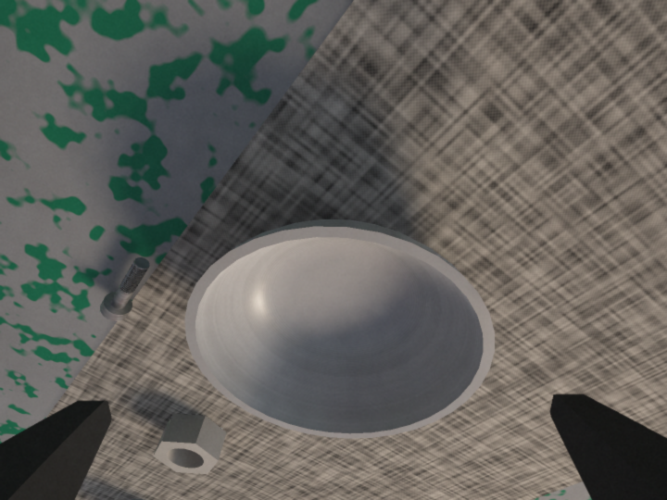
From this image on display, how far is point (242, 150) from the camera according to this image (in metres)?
0.121

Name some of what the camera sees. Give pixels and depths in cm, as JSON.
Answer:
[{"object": "nut", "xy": [192, 438], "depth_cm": 18.9}, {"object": "bowl", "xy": [340, 330], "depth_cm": 15.3}, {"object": "bolt", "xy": [120, 299], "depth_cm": 14.8}]

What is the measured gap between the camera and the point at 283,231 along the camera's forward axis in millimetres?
103

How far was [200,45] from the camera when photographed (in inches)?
4.15

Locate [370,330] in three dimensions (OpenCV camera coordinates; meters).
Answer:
(0.012, 0.027, 0.152)

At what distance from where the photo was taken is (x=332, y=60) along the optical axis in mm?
105

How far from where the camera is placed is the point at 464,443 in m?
0.194

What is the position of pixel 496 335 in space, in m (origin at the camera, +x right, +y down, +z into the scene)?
(0.056, 0.030, 0.154)

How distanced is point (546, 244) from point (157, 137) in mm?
114

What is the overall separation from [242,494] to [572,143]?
0.765ft

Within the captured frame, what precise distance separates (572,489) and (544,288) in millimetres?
132

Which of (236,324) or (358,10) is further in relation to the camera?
(236,324)

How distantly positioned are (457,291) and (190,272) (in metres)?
0.086

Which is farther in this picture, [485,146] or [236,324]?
[236,324]

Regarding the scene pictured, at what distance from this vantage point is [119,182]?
0.427 ft

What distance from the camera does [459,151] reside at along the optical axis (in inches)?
4.54

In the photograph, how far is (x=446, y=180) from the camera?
12.0cm

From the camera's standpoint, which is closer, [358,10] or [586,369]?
[358,10]
